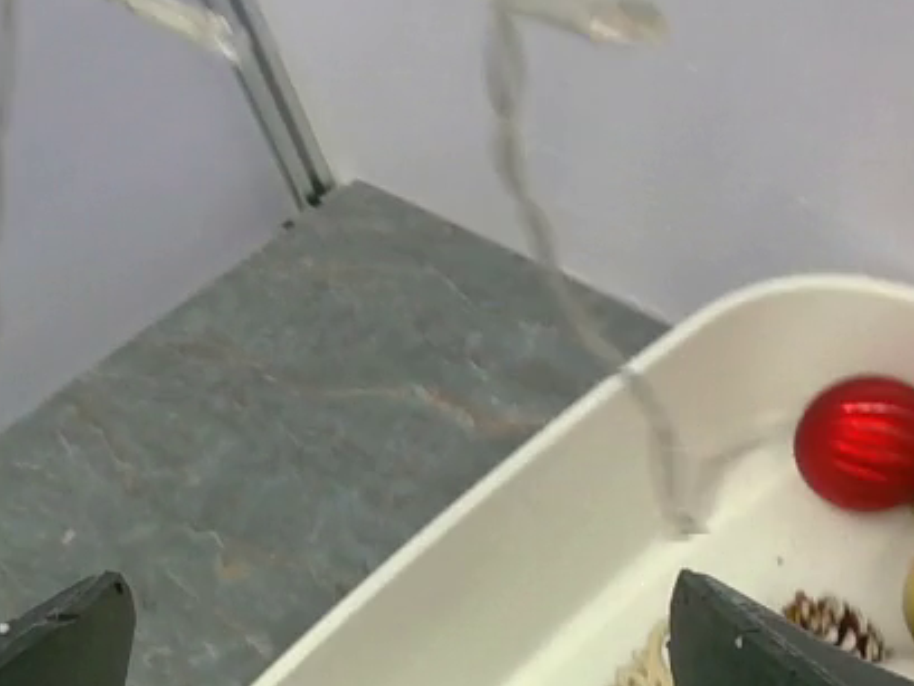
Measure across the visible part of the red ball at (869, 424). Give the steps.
Actual size ≈ 5.4 cm
Edge pixels: (869, 376), (869, 510)
Size in the image = 510 − 376 = 134 px
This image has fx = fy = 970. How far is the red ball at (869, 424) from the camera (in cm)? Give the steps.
Depth = focal length × actual size / size in the image = 970 × 5.4 / 134 = 39.1 cm
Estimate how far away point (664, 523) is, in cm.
43.4
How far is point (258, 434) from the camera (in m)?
0.584
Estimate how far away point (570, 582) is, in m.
0.420
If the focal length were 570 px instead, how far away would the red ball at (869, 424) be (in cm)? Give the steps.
Depth = focal length × actual size / size in the image = 570 × 5.4 / 134 = 23.0 cm
